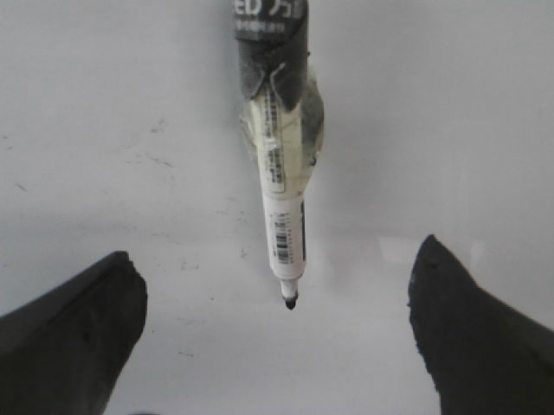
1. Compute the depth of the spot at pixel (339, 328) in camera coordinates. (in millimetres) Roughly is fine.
220
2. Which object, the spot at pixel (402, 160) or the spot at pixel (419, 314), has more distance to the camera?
spot at pixel (402, 160)
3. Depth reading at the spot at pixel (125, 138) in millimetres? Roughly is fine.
162
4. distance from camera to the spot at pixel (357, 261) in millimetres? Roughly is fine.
198
